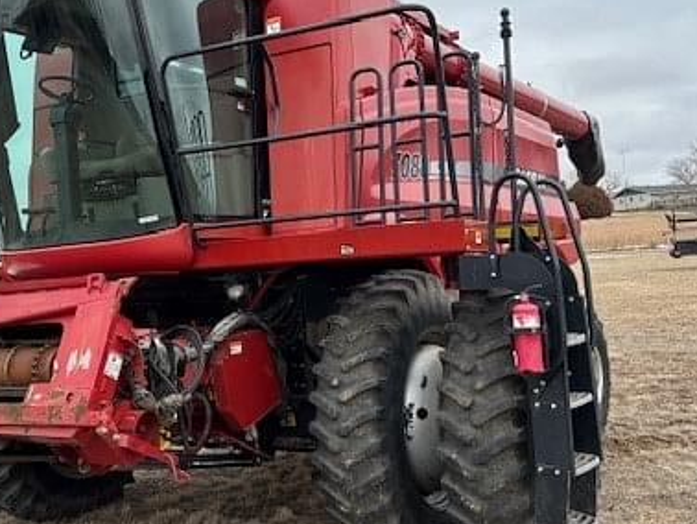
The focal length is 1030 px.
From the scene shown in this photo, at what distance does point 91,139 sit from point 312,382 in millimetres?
1658

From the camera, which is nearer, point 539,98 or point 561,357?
point 561,357

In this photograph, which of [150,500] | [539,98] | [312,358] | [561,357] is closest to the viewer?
[561,357]

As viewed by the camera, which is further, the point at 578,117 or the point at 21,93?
the point at 578,117

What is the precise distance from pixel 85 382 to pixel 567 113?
22.8 ft

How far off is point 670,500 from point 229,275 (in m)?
2.83

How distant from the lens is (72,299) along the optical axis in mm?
4546

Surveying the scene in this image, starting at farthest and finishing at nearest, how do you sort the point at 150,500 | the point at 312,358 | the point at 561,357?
the point at 150,500
the point at 312,358
the point at 561,357

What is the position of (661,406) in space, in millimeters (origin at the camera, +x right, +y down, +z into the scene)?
(2697, 1254, 9168)

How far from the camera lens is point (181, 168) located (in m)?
4.96

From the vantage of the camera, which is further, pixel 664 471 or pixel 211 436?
pixel 664 471

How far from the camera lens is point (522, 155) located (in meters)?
7.76

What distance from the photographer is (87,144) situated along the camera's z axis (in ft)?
16.5

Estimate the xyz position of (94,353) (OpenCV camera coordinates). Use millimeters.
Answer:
(-1065, 384, 4259)

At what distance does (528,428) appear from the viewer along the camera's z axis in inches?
177

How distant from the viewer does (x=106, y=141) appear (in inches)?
196

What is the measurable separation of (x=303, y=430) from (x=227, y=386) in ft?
2.47

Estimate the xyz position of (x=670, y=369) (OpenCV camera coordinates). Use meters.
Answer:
(3.48, 1.17, 11.49)

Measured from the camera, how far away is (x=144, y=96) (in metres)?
4.90

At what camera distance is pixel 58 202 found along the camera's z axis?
5.14 m

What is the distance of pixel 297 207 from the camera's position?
5639 mm

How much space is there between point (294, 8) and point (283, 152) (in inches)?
32.5

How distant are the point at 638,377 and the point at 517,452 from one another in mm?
7026
